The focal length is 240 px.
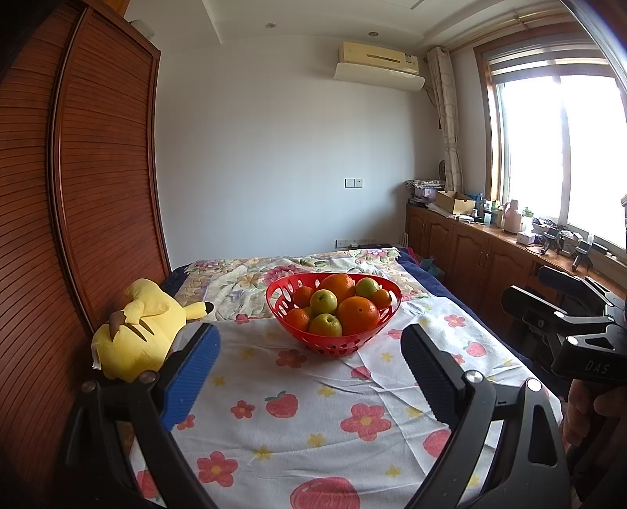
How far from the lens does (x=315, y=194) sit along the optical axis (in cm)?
214.2

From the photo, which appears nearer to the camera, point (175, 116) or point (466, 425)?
point (466, 425)

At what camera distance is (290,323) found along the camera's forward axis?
386 millimetres

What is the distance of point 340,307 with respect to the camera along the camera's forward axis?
41.1cm

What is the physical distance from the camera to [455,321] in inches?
18.19

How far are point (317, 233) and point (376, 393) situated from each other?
2.017m

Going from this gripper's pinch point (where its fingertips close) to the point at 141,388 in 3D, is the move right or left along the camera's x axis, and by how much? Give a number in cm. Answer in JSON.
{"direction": "left", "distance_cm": 6.0}

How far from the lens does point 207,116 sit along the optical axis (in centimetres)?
172.6

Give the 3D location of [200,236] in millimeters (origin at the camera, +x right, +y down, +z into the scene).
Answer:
(-1062, -226, 2130)

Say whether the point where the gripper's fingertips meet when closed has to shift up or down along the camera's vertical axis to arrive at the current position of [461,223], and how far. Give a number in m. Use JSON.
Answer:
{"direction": "up", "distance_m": 0.304}

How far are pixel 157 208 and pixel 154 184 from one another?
0.132 m

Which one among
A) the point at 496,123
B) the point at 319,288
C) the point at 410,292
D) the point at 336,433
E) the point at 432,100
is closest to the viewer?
the point at 336,433

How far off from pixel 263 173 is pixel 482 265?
1894 millimetres

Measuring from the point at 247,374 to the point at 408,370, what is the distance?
0.271 meters

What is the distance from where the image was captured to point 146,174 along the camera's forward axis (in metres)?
0.960

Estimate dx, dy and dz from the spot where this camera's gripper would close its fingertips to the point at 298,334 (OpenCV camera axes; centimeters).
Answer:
(-1.9, 7.7, 21.7)

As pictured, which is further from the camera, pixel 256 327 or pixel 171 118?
pixel 171 118

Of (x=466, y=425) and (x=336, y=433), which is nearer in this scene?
(x=466, y=425)

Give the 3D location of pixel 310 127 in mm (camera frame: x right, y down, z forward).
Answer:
(-8, -1177, 1905)

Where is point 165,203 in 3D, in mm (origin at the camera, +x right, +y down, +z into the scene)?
(-1391, -543, 1951)

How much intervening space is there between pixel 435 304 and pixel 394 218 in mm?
1936

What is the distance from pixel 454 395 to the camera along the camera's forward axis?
6.3 cm

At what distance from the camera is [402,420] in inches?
10.36

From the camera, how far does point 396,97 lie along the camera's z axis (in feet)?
6.109

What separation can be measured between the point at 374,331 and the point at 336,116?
2.100 meters

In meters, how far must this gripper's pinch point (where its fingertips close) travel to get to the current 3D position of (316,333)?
0.255

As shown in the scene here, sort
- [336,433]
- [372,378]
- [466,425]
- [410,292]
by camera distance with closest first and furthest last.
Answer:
[466,425] < [336,433] < [372,378] < [410,292]
